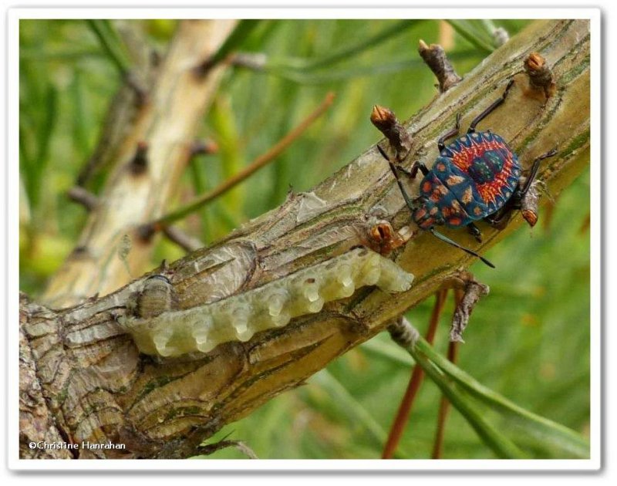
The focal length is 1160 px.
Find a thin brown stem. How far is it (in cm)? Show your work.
Location: (245, 170)
Edge pixels: (153, 228), (333, 100)
Size in the image = √((333 − 153)² + (228 − 100)²) = 221 px
Physical size ≈ 2.2 cm
Depth = focal length × physical size / size in the image = 1160 × 2.2 / 221 = 11.5 cm
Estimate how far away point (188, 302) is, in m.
0.087
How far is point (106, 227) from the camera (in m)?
0.121
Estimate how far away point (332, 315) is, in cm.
8.5
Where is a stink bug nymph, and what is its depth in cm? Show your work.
Location: (470, 181)
Edge pixels: (414, 220), (554, 150)
Size in the image = √((554 − 414)² + (220 − 150)²) = 157 px
Physical size ≈ 1.2 cm
Depth = focal length × physical size / size in the image = 1160 × 1.2 / 157 = 8.9 cm
